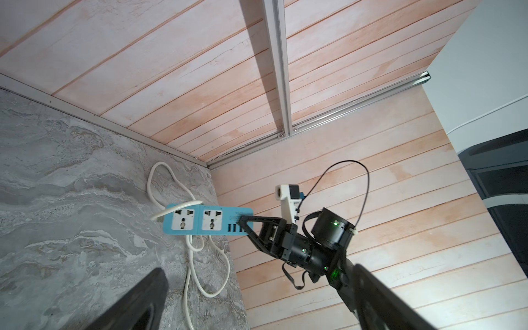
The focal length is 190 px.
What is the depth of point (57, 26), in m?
0.23
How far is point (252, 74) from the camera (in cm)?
44.3
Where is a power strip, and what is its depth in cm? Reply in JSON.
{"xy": [198, 219], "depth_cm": 35.7}
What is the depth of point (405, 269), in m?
0.66
